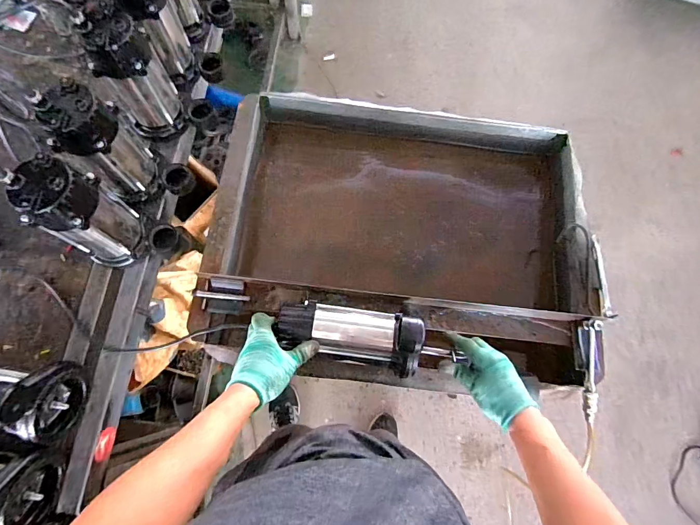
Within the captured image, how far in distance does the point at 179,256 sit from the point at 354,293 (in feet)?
2.889

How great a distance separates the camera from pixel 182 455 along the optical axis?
1.363 feet

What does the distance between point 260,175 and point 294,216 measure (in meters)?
0.122

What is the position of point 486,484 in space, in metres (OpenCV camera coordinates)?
(0.462, 0.753, 1.317)

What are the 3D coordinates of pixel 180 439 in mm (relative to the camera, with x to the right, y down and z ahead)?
(-188, 196, 430)

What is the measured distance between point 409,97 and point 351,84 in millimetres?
285

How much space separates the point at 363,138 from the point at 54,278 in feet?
2.221

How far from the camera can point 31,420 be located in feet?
1.817

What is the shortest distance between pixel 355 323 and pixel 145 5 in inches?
25.68

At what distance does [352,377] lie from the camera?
0.700m

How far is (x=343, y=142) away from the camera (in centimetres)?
89.4

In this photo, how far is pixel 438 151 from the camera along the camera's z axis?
0.895 m

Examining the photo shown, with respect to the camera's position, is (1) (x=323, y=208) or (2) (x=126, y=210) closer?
(2) (x=126, y=210)

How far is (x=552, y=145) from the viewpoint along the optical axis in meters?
0.852

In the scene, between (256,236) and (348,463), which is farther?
(256,236)

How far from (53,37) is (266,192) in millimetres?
591

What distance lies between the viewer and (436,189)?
921 millimetres

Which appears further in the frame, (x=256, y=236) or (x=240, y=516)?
(x=256, y=236)

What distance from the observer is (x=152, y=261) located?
0.748m

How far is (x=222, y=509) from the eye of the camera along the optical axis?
0.344 m

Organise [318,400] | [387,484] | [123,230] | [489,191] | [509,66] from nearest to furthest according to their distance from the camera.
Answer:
[387,484], [123,230], [489,191], [318,400], [509,66]

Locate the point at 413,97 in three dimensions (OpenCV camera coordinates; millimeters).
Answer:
(292, -766, 1803)

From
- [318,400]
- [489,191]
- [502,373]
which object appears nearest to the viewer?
[502,373]
